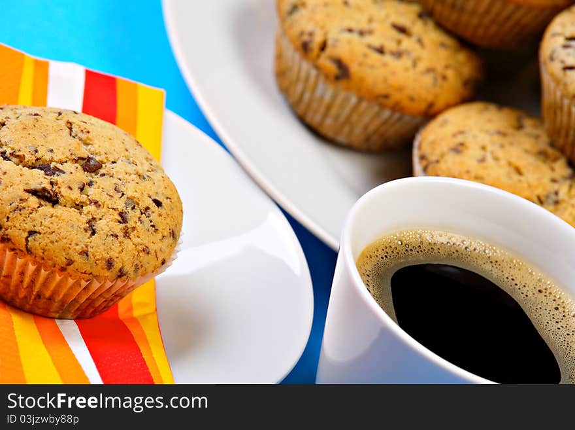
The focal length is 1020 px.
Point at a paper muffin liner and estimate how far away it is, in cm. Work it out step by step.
Location: (338, 106)
Edges: (276, 67), (404, 145)
Size in pixels = √((404 - 276)² + (145 - 67)²) = 150 px
True size ≈ 6.0 cm
Distance = focal length · true size / size in pixels = 1020 · 6.0 / 150 = 40.8 cm
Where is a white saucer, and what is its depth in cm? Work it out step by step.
Location: (229, 271)
Edges: (181, 118), (252, 381)
Size in pixels = √((252 - 181)² + (381 - 118)²) = 272 px
True size ≈ 8.4 cm
Distance = focal length · true size / size in pixels = 1020 · 8.4 / 272 = 31.5 cm
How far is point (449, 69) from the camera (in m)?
0.407
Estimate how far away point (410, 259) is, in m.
0.280
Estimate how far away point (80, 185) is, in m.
0.278
